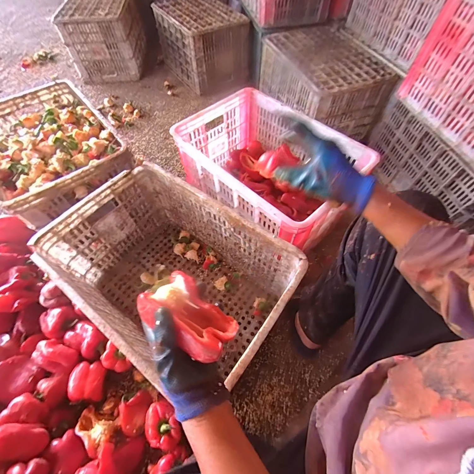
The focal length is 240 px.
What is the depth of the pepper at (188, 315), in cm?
32.1
